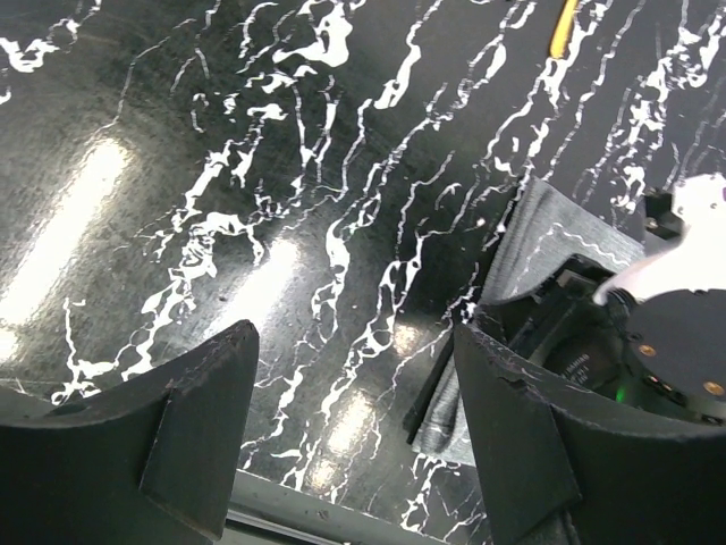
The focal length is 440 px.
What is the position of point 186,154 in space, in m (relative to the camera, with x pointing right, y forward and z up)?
(-0.110, 0.272, 0.075)

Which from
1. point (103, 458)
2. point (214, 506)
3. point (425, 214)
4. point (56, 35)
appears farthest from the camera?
point (425, 214)

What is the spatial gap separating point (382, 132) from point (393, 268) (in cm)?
9.9

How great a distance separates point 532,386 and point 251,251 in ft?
0.78

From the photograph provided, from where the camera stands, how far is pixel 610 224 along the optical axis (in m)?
0.41

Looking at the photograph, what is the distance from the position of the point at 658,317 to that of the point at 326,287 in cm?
21.0

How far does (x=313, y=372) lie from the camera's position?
1.083ft

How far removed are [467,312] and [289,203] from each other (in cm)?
17.2

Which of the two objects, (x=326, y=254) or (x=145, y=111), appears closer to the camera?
(x=145, y=111)

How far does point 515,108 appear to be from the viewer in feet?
1.14

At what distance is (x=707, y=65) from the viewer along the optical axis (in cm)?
41.1

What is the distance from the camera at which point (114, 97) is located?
0.828ft

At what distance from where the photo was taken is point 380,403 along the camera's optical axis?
356 mm

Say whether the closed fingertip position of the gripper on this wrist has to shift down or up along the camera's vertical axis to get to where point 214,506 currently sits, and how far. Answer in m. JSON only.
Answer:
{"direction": "down", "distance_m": 0.037}

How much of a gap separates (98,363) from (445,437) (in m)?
0.27

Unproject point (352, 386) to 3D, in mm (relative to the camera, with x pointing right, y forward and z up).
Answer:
(-10, 344, -85)

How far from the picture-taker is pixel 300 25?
28.0 centimetres

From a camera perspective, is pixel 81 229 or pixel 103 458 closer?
pixel 103 458

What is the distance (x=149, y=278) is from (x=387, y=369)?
0.610 feet

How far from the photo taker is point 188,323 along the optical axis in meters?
0.29

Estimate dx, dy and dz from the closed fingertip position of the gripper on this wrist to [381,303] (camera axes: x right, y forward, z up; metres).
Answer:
(0.015, 0.190, -0.001)

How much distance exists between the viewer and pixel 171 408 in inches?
3.22

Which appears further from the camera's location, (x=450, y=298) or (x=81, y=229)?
(x=450, y=298)

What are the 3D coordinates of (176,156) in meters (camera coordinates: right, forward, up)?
(-0.116, 0.270, 0.074)

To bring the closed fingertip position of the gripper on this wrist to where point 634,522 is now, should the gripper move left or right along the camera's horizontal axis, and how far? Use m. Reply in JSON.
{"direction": "right", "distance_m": 0.037}

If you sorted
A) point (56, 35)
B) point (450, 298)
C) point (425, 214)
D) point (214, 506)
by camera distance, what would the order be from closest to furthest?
point (214, 506)
point (56, 35)
point (425, 214)
point (450, 298)

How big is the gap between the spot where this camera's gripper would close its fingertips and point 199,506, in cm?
7.1
